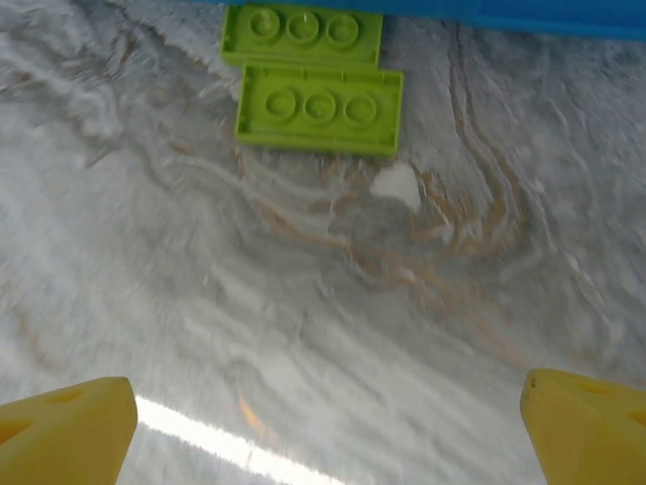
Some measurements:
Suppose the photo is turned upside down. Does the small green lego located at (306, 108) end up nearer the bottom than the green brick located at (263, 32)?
no
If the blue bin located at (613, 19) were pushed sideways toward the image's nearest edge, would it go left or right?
right
